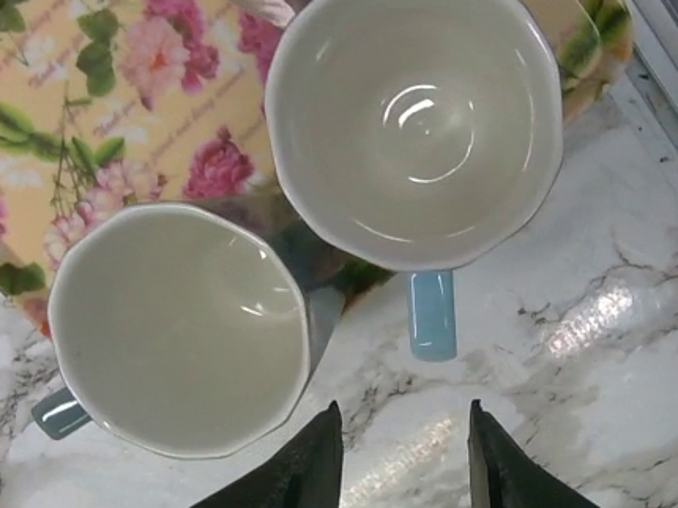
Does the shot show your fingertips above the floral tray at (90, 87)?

no

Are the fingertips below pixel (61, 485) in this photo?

no

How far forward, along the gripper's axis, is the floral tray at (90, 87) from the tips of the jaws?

around 7.5 inches

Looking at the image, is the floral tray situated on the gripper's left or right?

left

